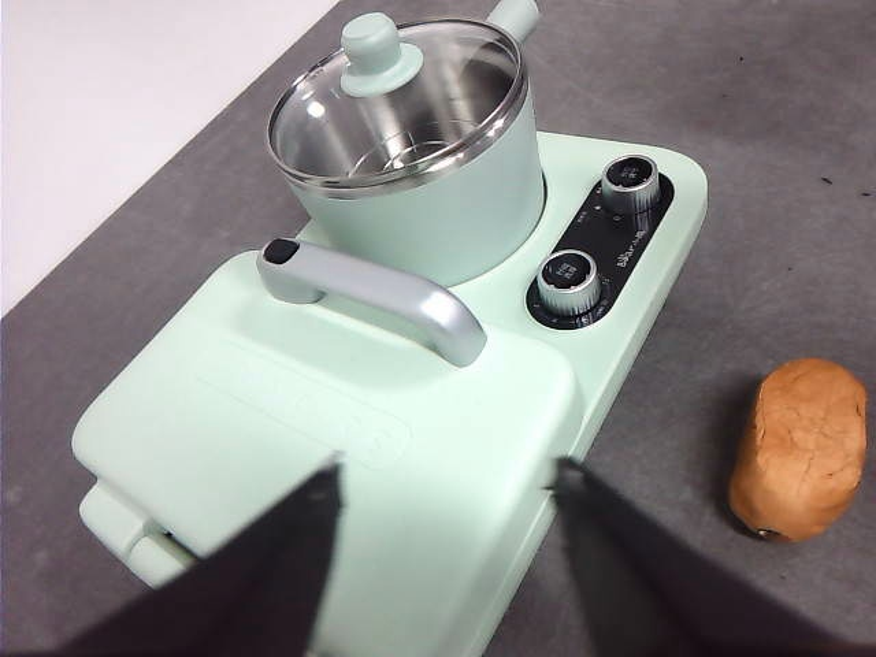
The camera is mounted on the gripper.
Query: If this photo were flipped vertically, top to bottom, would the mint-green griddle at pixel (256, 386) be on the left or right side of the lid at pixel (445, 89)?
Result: Left
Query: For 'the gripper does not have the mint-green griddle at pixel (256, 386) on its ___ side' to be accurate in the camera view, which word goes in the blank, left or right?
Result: Right
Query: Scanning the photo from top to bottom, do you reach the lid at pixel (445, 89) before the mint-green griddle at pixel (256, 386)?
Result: Yes
